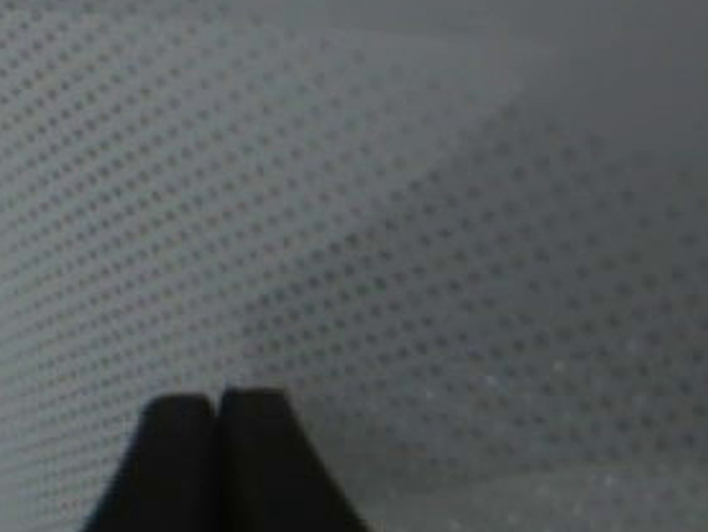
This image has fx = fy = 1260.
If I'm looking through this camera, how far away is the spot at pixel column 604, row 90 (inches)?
3.7 inches
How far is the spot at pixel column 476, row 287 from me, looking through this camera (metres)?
0.106 metres
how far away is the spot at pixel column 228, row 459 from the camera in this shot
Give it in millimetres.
104 millimetres
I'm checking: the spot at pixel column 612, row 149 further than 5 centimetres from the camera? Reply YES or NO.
YES
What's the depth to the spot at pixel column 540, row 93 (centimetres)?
9.6 centimetres
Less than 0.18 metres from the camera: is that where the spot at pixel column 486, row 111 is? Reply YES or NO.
YES
